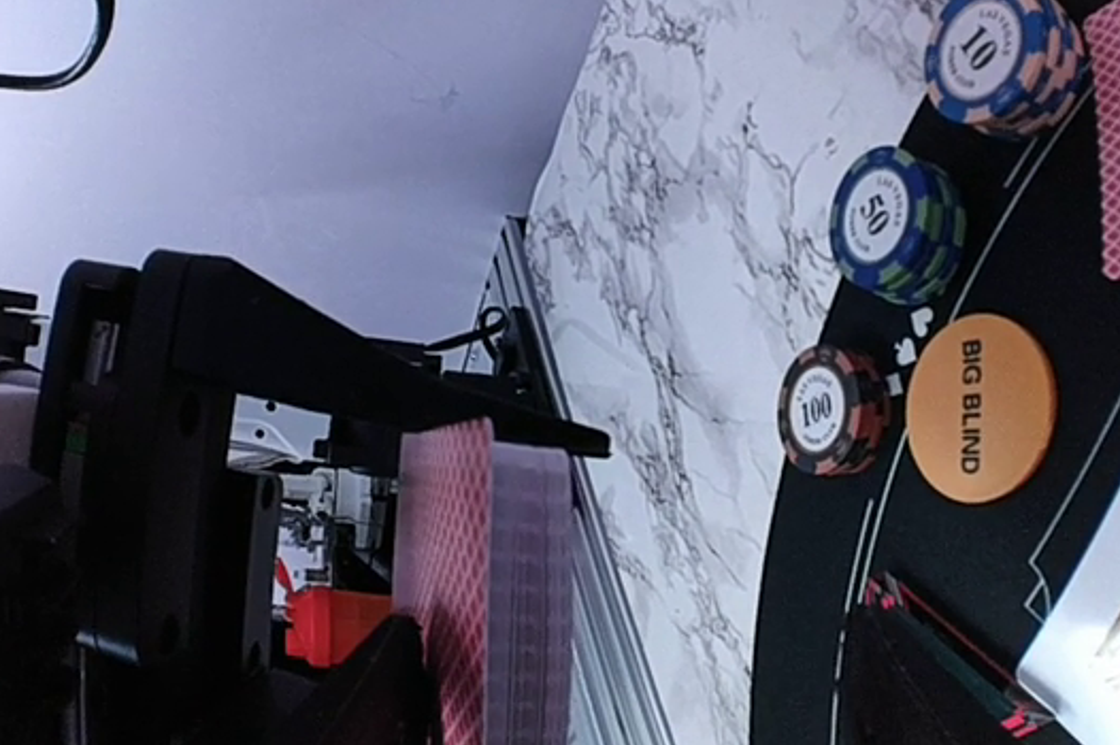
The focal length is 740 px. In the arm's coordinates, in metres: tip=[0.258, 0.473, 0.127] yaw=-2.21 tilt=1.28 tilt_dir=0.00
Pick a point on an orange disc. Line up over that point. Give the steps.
Orange disc: pixel (982, 386)
Where the gripper would land: (635, 652)
Offset right in the picture ≈ -0.016 m (measured parallel to the ground, though from here the point appears right of the landing spot)
Offset up in the picture ≈ 0.054 m
Picture right, in the arm's axes = (cos(yaw), sin(yaw)) = (cos(-2.21), sin(-2.21)) = (-0.597, -0.803)
Picture up, in the arm's axes = (-sin(yaw), cos(yaw)) = (0.803, -0.597)
Move = offset right × picture right + offset up × picture up = -0.016 × (-0.597, -0.803) + 0.054 × (0.803, -0.597) = (0.053, -0.019) m
New position = tip + move = (0.258, 0.473) + (0.053, -0.019) = (0.311, 0.454) m
Length of the move = √(0.053² + (-0.019)²) = 0.056 m
Already lined up (within 0.02 m)? 0.056 ≥ 0.02, so no
